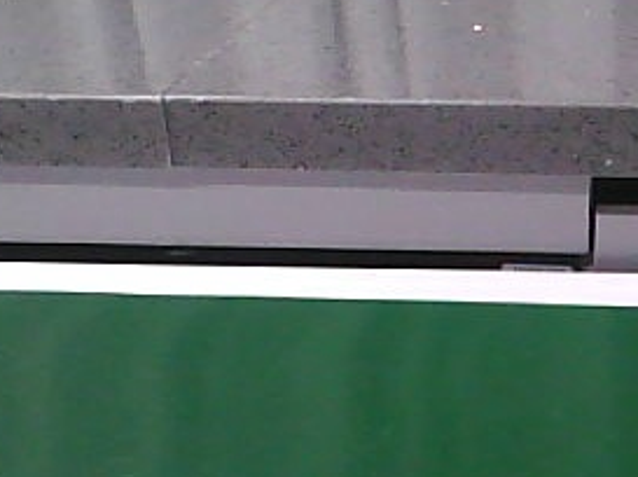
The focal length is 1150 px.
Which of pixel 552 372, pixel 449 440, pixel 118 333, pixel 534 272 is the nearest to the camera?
pixel 449 440

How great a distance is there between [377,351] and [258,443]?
0.209ft

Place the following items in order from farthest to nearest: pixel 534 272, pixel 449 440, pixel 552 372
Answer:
1. pixel 534 272
2. pixel 552 372
3. pixel 449 440

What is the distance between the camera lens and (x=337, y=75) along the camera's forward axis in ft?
2.077

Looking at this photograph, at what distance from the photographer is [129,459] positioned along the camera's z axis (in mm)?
350

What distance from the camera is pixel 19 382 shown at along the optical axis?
397mm

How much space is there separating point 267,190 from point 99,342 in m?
0.221

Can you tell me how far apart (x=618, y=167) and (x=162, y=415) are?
30.0 centimetres

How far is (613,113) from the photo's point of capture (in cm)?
56.4

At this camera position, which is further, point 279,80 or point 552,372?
point 279,80

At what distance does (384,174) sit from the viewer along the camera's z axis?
1.993ft

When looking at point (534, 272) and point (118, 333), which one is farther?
point (534, 272)

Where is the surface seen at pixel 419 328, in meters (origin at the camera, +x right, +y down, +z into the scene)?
(0.036, 0.032, 0.412)

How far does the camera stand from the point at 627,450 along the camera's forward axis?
1.097 feet

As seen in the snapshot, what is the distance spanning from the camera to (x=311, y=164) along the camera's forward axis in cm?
60.6

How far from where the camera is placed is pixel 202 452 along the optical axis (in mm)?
351

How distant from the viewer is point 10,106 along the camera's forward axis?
0.622 m

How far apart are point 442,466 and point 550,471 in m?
0.032

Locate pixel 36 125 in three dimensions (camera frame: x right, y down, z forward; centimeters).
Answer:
(-14.3, -5.8, 62.4)

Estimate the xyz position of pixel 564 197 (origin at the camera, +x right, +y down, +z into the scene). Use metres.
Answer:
(0.129, -0.022, 0.597)

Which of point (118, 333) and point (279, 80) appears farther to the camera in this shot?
point (279, 80)

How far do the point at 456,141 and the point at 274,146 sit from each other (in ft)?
0.310

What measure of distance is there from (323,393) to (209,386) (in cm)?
3.8
